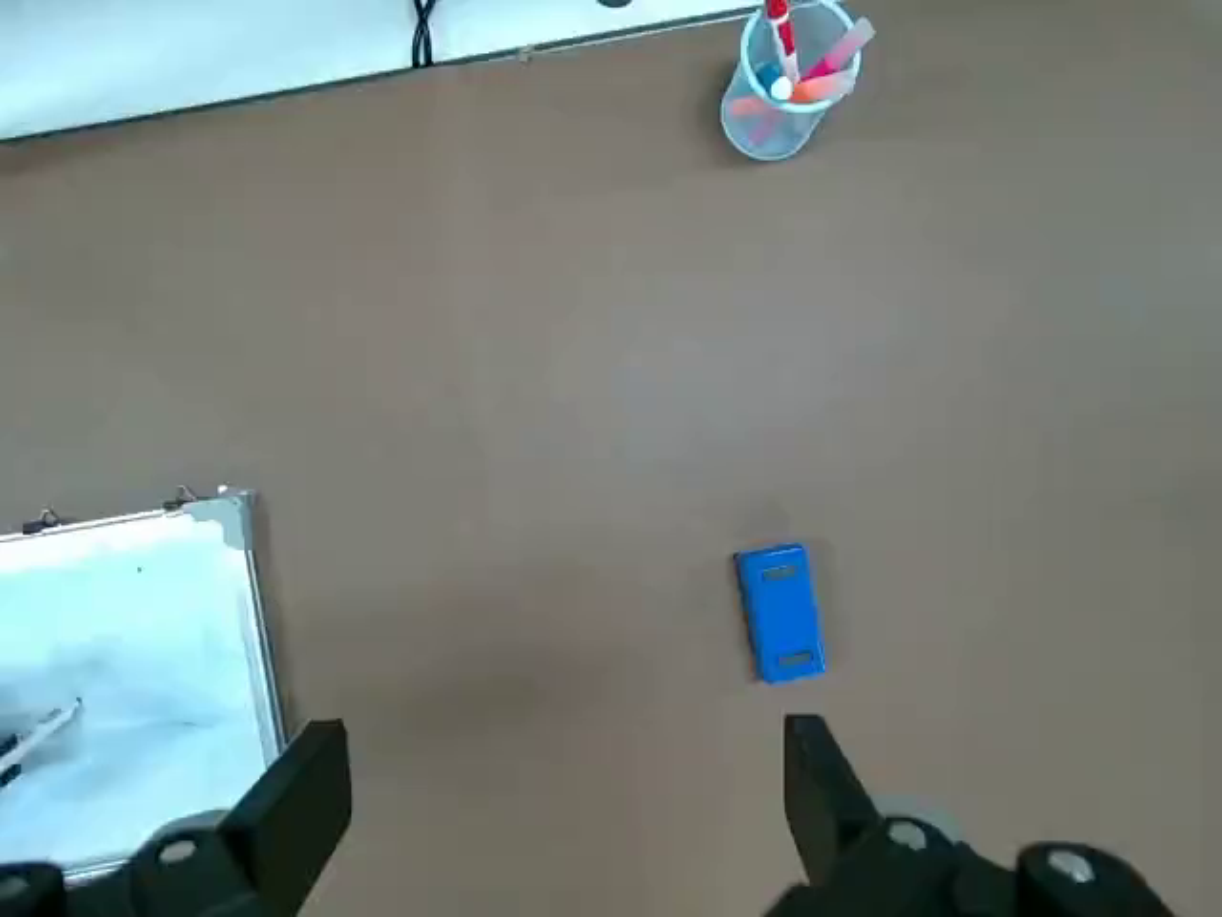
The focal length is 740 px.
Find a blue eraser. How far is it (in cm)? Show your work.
Pixel: (774, 574)
Edge pixels: (769, 547), (794, 678)
Size in pixels = sqrt((794 - 769)^2 + (678 - 547)^2) = 133 px
Real size ≈ 11.2 cm
Depth = focal length * real size / size in pixels = 740 * 11.2 / 133 = 62.3 cm
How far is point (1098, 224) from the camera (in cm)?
63.7
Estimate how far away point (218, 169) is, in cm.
62.5
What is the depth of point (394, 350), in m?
0.628
